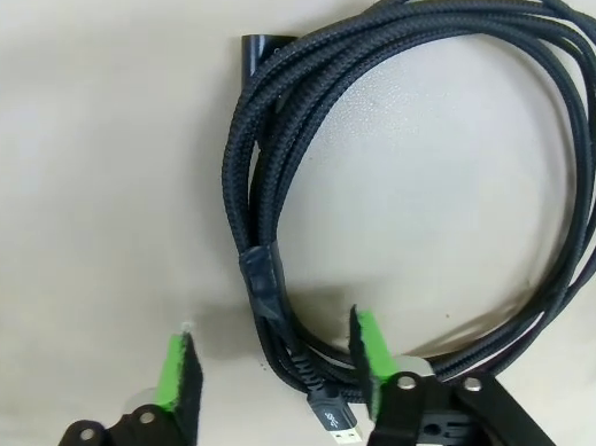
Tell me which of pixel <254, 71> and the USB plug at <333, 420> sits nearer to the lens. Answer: pixel <254, 71>
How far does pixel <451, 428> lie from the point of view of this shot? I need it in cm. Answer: ~9.5 cm
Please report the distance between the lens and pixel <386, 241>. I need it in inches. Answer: ~6.1 in
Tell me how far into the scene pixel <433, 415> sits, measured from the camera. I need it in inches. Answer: ~3.8 in
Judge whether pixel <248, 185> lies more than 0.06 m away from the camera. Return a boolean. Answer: true
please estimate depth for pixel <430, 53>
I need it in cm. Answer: ~13.2 cm
